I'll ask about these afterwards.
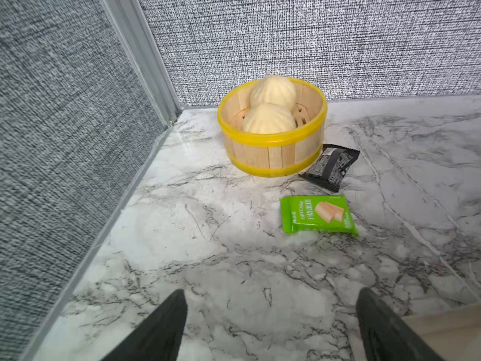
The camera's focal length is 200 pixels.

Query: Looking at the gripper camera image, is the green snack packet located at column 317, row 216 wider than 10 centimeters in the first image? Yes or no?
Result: No.
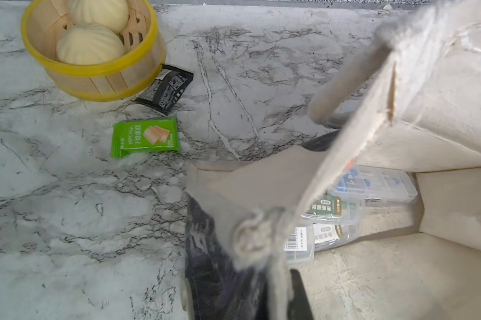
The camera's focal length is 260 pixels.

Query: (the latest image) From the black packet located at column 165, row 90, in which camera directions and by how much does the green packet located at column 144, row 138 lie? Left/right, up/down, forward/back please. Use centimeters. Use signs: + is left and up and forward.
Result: [+1.6, -6.3, -2.9]
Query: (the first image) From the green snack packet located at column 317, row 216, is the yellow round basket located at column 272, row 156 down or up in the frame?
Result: up
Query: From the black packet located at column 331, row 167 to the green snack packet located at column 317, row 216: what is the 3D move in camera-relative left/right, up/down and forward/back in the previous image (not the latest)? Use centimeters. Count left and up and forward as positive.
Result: [+2.6, -5.3, -3.4]
